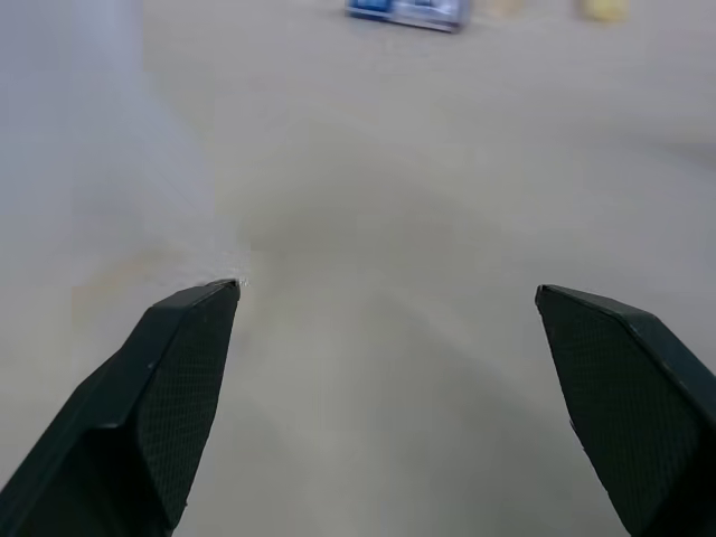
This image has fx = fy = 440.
Q: What's the 3D distance pixel (154, 351) to pixel (179, 498)?
A: ~24 mm
Q: What's the 3D distance pixel (140, 338) to pixel (633, 413)?
A: ~76 mm
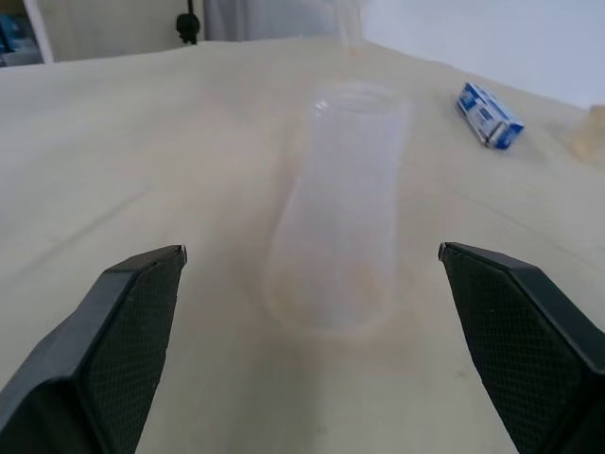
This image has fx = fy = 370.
Q: What's the 3D distance pixel (160, 269) to pixel (40, 19)?
A: ~1103 mm
Q: What's the 3D distance pixel (146, 266) to pixel (535, 303)?
A: ~76 mm
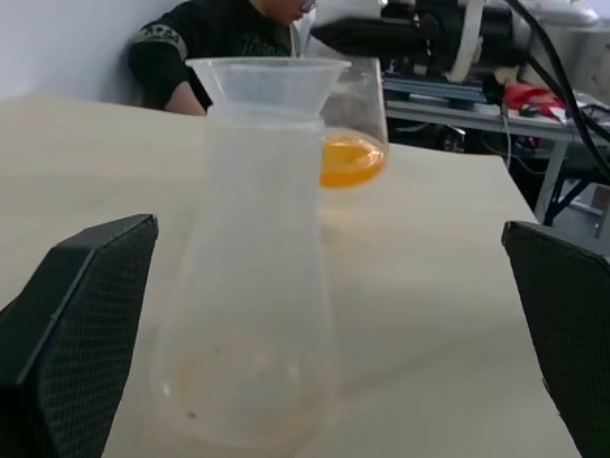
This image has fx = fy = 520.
Q: What's the 3D distance pixel (125, 245) to pixel (180, 441)?
A: ~145 mm
Q: What's the 3D distance pixel (59, 420) to pixel (541, 268)?
A: ~78 mm
